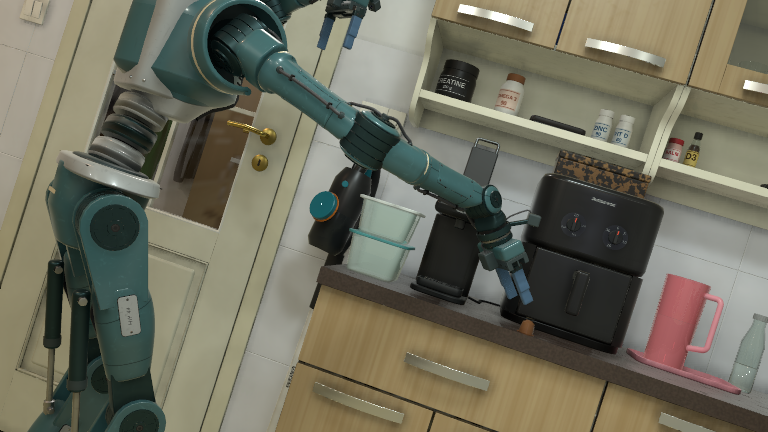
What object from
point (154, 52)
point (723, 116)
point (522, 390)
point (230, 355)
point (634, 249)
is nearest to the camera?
point (154, 52)

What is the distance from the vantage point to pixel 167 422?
216.6cm

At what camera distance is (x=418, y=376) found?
1.50 meters

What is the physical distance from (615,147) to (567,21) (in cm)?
34.4

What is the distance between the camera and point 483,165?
5.827ft

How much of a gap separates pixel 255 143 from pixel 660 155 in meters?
1.15

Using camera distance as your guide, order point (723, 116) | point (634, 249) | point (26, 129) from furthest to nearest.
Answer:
point (26, 129)
point (723, 116)
point (634, 249)

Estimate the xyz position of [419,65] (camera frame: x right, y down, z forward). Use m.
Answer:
(0.104, -0.442, 2.107)

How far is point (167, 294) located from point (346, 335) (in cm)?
87.7

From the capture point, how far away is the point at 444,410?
1492 millimetres

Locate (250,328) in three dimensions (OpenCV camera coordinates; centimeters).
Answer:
(-39.8, 33.5, 213.8)

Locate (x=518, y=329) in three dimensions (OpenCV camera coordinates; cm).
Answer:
(28.5, 24.1, 152.2)

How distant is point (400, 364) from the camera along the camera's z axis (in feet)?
4.95

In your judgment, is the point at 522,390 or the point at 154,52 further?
the point at 522,390

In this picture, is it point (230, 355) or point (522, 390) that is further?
point (230, 355)

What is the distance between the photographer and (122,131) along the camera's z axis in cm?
140.4

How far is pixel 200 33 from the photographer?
1.27 m

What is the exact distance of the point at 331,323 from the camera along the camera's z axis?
1536mm

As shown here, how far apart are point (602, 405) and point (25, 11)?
2.07m

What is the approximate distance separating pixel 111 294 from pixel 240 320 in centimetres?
84.1

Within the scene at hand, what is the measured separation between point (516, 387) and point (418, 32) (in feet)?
3.66

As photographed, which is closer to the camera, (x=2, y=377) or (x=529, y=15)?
(x=529, y=15)

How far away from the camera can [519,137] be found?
2042 millimetres
